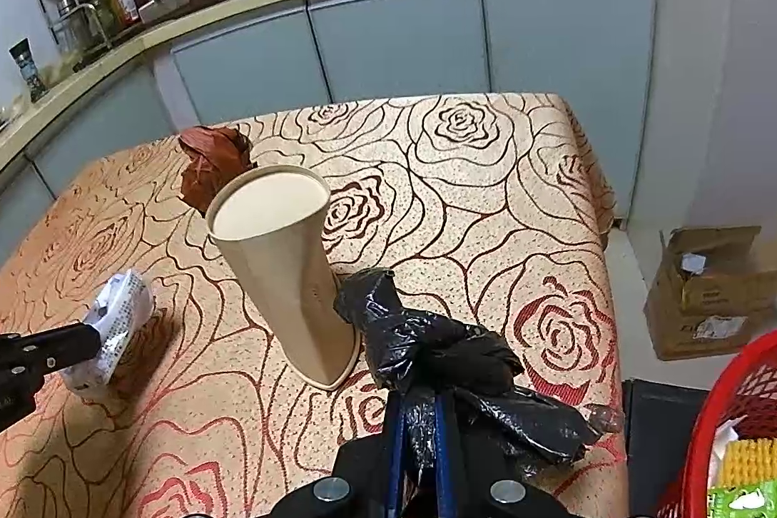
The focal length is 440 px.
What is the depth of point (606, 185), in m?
0.49
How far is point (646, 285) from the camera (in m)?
1.04
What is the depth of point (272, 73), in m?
0.87
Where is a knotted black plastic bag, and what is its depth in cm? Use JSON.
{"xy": [444, 349], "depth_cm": 12.4}
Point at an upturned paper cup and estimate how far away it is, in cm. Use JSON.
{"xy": [287, 267], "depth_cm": 16.1}
